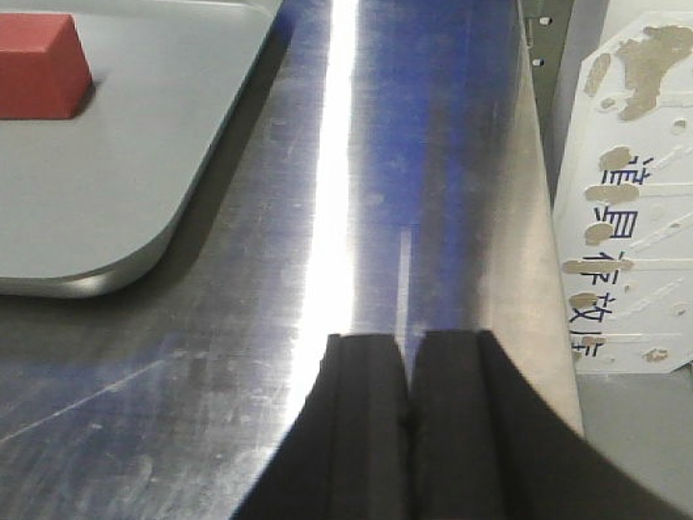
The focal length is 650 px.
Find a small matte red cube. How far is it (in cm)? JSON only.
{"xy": [38, 66], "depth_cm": 28.2}
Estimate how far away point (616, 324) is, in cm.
110.1
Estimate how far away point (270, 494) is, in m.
0.074
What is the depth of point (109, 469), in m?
0.183
